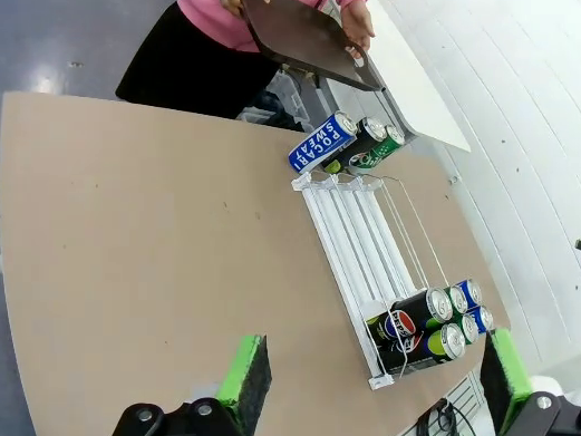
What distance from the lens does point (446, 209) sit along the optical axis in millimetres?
1092

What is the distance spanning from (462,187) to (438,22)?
1.031 meters

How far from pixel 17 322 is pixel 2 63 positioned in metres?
1.684

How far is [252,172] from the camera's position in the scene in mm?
665

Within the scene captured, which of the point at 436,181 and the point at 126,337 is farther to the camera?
the point at 436,181

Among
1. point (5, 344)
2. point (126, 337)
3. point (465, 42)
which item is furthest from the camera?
point (465, 42)

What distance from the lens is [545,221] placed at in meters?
1.671

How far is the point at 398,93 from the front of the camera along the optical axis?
4.364 ft

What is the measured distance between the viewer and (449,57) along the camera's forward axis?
2.079 meters

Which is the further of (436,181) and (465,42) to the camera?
(465,42)

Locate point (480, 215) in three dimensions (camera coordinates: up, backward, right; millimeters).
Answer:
(16, -1949, 990)

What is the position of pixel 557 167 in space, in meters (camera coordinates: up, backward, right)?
(0.252, -1.628, 1.270)

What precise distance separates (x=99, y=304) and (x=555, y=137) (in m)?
1.986

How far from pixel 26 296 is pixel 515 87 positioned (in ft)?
7.114

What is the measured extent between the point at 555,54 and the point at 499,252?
3.556ft

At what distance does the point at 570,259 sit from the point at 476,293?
1.329 m

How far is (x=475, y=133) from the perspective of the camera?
77.62 inches

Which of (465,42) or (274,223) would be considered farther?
(465,42)

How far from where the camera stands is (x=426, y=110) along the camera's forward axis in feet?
4.678

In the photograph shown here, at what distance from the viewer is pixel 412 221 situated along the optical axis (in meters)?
0.921

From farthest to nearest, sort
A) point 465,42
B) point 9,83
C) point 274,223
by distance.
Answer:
point 465,42
point 9,83
point 274,223

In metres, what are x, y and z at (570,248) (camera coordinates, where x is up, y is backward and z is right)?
(-0.135, -1.575, 1.313)

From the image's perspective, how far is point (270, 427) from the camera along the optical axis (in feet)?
1.519
